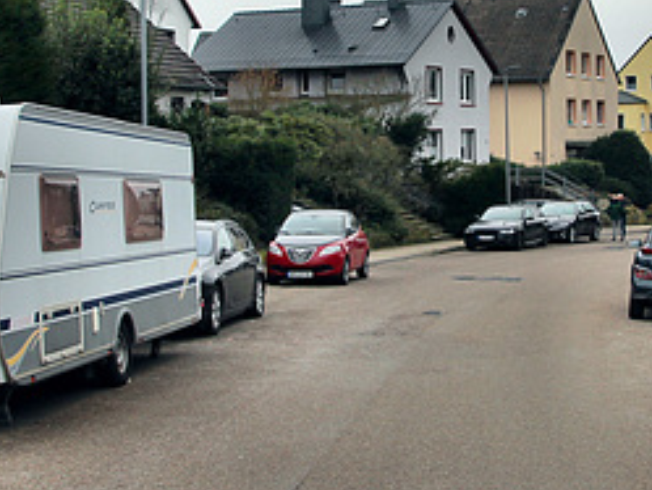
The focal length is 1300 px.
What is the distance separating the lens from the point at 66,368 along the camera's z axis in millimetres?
11402

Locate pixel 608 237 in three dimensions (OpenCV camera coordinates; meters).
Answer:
(10.96, -0.28, 49.77)

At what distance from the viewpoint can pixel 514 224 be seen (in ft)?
128

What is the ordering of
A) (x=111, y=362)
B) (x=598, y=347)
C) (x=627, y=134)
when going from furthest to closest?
(x=627, y=134)
(x=598, y=347)
(x=111, y=362)

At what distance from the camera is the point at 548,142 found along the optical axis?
206 ft

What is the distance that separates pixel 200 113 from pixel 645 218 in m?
34.6

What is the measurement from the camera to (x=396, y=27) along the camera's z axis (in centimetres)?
5565

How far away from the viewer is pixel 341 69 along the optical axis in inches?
2146

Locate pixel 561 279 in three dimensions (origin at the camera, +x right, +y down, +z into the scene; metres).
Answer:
(5.05, 0.73, 27.64)

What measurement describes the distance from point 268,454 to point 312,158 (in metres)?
30.1

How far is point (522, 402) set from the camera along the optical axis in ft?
37.9

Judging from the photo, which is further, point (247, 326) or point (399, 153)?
point (399, 153)

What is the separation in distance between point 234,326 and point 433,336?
3.39 meters

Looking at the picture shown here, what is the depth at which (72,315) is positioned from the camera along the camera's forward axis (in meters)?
11.5

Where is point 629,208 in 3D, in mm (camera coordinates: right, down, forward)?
(15045, -1778, 63407)

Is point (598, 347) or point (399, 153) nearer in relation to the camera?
point (598, 347)

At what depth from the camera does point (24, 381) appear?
10535 mm

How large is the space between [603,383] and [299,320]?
284 inches

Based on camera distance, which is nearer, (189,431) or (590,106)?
(189,431)

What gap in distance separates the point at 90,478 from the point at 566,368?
21.5 feet

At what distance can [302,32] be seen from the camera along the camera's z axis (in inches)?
2304

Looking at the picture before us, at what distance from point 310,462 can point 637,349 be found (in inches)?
302

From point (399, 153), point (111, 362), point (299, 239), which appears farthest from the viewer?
point (399, 153)
